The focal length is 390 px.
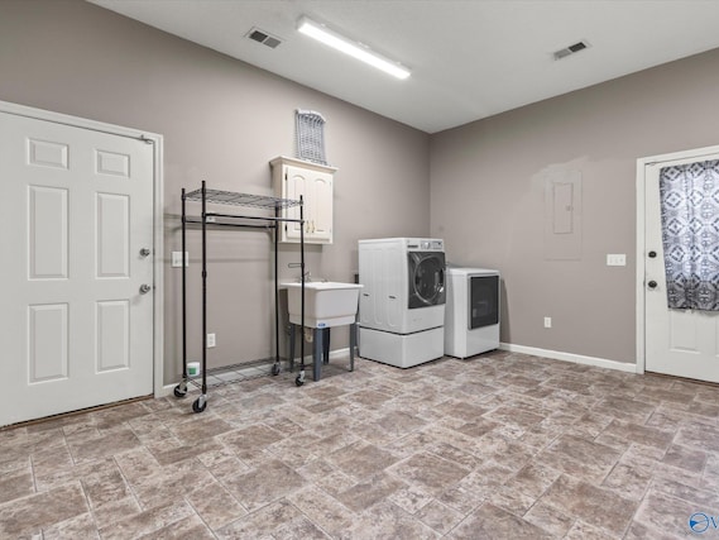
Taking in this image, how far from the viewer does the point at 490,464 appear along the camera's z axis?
2121mm

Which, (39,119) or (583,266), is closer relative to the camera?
(39,119)

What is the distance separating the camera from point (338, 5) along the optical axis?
9.38ft

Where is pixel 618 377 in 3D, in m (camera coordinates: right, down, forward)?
(2.46, 1.02, 3.69)

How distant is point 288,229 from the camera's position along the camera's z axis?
12.5 ft

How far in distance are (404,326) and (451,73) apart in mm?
2574

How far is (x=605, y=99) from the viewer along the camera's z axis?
13.2 ft

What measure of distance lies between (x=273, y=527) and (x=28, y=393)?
2106mm

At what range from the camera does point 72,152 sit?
2.76m

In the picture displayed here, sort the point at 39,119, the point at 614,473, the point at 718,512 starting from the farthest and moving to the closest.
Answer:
1. the point at 39,119
2. the point at 614,473
3. the point at 718,512

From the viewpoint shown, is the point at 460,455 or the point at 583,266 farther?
the point at 583,266

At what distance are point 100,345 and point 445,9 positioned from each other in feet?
11.7

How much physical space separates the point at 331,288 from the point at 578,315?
274 centimetres

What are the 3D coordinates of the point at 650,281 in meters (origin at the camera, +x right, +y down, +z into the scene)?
(2.82, 0.11, 3.78)

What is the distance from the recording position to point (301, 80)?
158 inches

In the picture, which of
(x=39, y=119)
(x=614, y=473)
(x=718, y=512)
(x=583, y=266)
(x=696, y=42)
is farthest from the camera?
(x=583, y=266)

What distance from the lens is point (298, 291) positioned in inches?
145

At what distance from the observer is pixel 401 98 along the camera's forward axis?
14.6ft

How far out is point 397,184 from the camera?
5154 millimetres

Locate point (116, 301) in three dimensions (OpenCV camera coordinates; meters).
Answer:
(-1.83, 0.24, 2.96)

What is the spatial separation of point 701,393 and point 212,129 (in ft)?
15.5

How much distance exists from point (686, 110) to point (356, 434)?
13.4 ft

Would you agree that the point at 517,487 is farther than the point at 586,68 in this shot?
No
